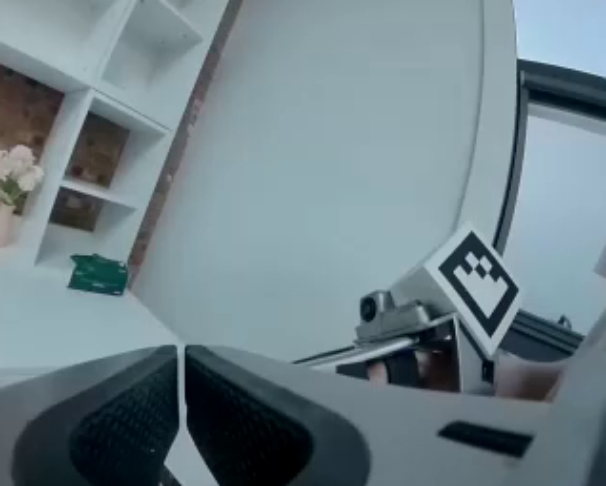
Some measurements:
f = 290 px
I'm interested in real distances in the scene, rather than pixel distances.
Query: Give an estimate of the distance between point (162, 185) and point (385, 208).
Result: 90.4 cm
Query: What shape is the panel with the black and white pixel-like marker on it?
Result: Square
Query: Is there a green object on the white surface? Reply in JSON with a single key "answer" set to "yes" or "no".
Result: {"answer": "yes"}
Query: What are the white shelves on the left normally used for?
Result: They are used for storing or displaying things.
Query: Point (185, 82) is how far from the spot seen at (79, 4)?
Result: 44.1 cm
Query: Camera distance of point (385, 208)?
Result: 87.1 cm
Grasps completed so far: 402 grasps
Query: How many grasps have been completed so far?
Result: 402 grasps
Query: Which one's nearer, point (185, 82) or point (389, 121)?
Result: point (185, 82)
